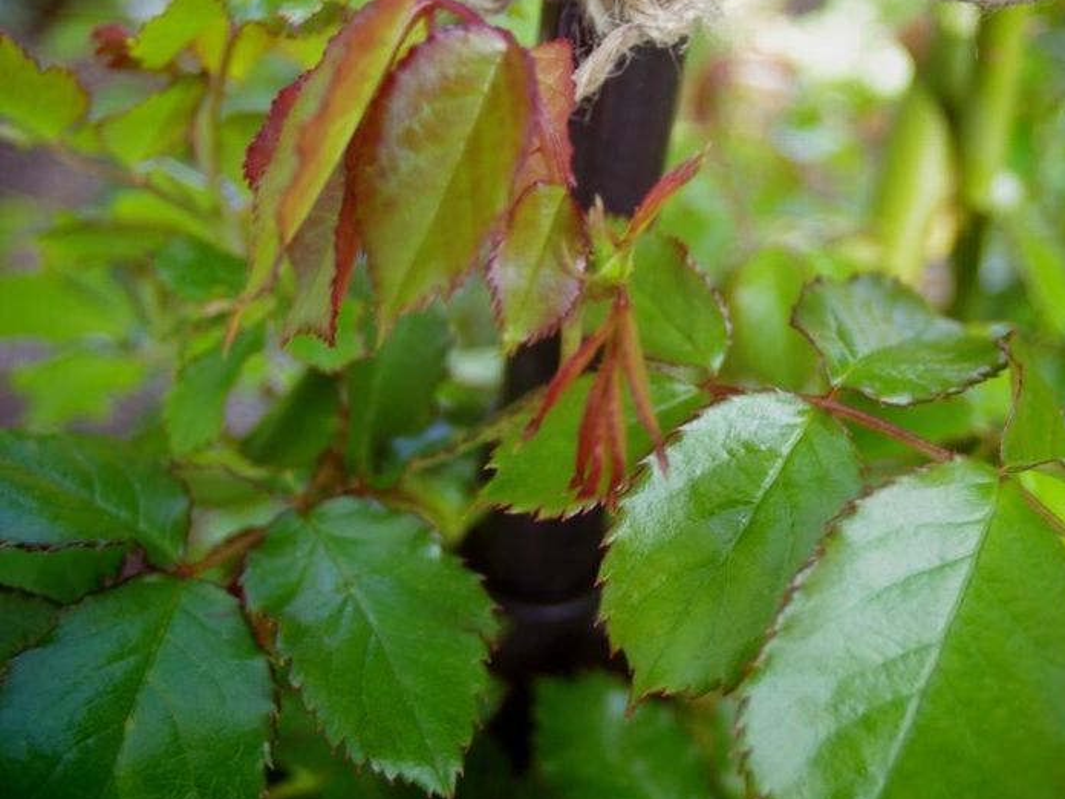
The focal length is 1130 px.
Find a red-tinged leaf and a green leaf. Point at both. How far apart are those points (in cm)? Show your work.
Red-tinged leaf: pixel (441, 163), depth ≈ 12.8 cm
Green leaf: pixel (926, 701), depth ≈ 13.1 cm
Gap across the image ≈ 8.4 cm
Depth gap = 13.1 − 12.8 = 0.3 cm
Distance = √(gap across the image² + depth gap²) = √(8.4² + 0.3²) = 8.4 cm
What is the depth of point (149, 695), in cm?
15.1
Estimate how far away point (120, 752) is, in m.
0.146
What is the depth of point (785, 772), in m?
0.130
